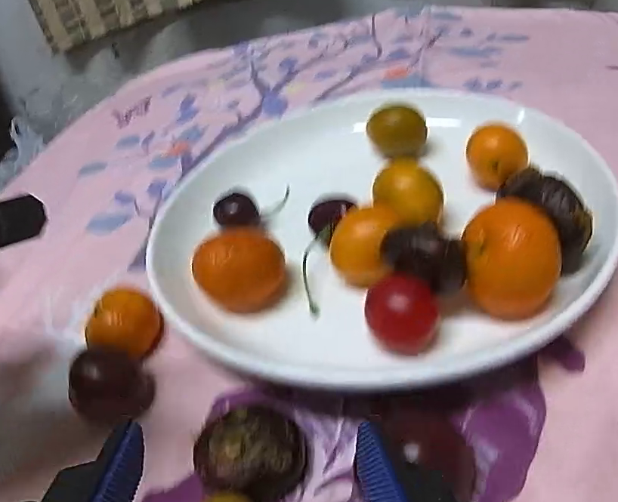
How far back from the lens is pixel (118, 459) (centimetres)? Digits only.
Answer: 8.8
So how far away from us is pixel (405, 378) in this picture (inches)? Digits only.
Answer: 5.6
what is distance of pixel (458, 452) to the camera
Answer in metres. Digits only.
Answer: 0.124
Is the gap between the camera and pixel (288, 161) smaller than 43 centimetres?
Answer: yes
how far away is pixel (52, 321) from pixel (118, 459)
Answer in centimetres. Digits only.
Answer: 22.7
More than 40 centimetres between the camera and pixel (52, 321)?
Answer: no
